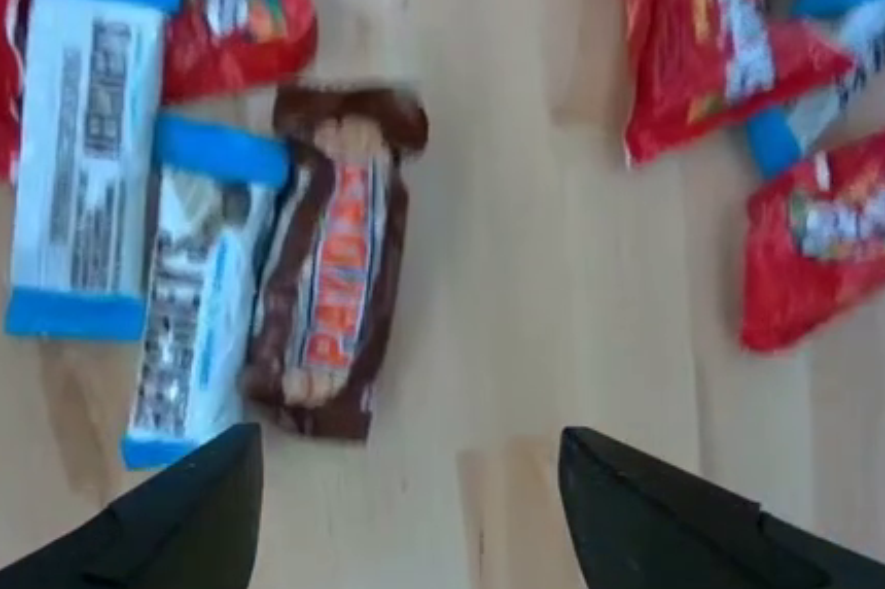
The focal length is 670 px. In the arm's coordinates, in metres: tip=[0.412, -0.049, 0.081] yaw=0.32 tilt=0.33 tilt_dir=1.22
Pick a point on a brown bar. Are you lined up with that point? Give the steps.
Brown bar: at (332, 260)
Going straight down, the gripper lands at: (340, 387)
Offset right in the image ~ -0.003 m
Offset up in the image ~ 0.033 m
Image right, in the arm's axes = (cos(yaw), sin(yaw)) = (cos(0.32), sin(0.32)) = (0.949, 0.315)
Image up, in the arm's axes = (-sin(yaw), cos(yaw)) = (-0.315, 0.949)
Move = offset right * image right + offset up * image up = -0.003 * (0.949, 0.315) + 0.033 * (-0.315, 0.949) = (-0.013, 0.030) m
Goal = tip + move = (0.412, -0.049) + (-0.013, 0.030) = (0.399, -0.019) m
Length of the move = sqrt((-0.013)**2 + 0.030**2) = 0.033 m
Lined up (within 0.02 m)? 0.033 >= 0.02, so no
